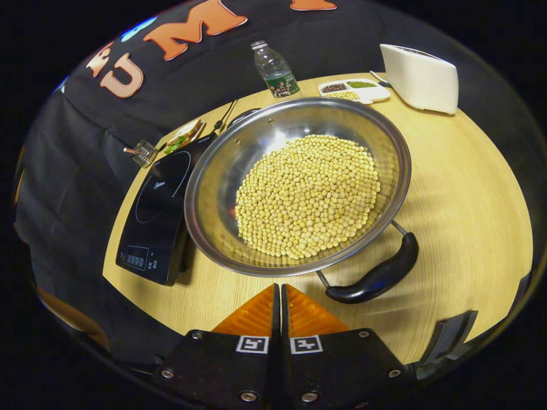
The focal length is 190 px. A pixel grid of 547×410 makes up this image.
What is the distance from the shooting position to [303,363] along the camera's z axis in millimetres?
41

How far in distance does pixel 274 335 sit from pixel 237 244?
134 millimetres

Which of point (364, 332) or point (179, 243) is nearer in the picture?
point (364, 332)

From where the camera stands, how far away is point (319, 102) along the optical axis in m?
0.21

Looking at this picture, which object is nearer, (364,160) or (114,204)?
(364,160)

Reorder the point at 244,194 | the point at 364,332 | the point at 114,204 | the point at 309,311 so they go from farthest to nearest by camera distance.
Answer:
the point at 114,204 > the point at 244,194 > the point at 309,311 > the point at 364,332

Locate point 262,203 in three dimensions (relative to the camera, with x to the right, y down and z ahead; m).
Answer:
(-0.012, -0.002, 0.223)

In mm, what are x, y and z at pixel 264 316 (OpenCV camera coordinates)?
(-5, 69, 87)

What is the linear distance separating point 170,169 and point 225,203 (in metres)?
0.20

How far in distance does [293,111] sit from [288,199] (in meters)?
0.14

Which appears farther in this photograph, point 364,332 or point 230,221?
point 230,221

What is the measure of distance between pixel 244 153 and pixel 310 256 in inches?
7.34

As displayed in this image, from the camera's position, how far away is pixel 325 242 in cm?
16.8

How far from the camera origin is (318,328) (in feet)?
0.24

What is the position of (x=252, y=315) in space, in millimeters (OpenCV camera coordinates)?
(-12, 69, 87)

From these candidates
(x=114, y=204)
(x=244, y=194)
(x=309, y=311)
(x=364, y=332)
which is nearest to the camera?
(x=364, y=332)

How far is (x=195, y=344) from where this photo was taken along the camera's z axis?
0.05 meters

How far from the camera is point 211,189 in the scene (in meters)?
0.24

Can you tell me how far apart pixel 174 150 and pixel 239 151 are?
28.0 centimetres

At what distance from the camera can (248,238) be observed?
0.674ft

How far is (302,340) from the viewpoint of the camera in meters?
0.06

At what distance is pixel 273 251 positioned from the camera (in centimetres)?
18.3

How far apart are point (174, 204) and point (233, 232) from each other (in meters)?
0.13
